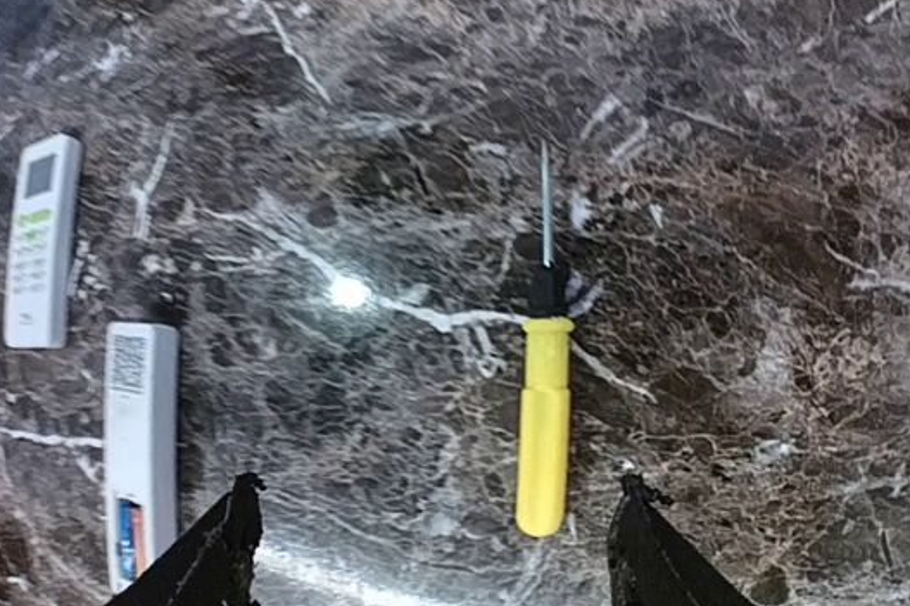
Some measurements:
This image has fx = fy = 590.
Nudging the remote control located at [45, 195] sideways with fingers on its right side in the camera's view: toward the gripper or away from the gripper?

away from the gripper

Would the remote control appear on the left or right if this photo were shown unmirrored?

left

